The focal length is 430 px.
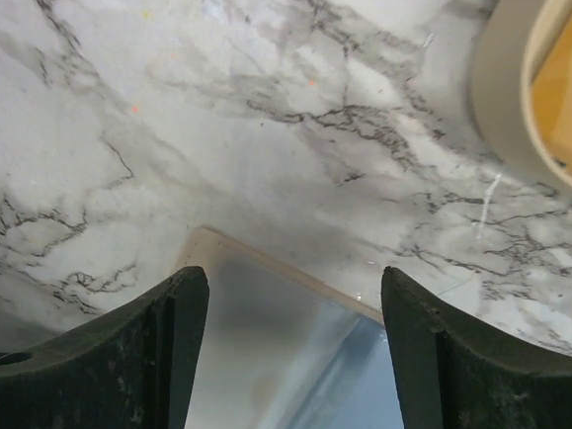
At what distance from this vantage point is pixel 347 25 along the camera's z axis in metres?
0.151

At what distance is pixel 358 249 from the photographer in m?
0.173

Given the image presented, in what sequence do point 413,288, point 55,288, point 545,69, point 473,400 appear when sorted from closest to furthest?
point 473,400 → point 413,288 → point 545,69 → point 55,288

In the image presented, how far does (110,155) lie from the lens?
6.31 inches

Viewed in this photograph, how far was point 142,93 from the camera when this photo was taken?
0.155 metres

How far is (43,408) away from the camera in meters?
0.060

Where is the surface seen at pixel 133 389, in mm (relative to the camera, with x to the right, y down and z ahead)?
(-31, 36, 89)

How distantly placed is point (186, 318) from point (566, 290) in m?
0.163

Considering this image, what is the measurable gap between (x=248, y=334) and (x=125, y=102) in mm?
103

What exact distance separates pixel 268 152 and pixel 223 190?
0.073 ft

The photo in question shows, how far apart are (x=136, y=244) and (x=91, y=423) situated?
10.3cm

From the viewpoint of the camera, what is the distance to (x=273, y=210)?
16.8cm

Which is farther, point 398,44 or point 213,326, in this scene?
point 213,326

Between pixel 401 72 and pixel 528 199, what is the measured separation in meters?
0.074

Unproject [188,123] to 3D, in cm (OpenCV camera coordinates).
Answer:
(-3.5, -3.3, 15.8)

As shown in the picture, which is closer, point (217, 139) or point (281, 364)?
point (217, 139)

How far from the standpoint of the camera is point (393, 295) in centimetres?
12.4

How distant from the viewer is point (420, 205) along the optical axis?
0.555ft

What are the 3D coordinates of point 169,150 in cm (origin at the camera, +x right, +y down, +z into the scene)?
(-4.3, -2.3, 16.0)

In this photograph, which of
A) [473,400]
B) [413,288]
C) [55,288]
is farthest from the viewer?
[55,288]

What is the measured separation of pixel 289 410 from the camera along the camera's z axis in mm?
192

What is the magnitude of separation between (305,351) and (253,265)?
46 millimetres
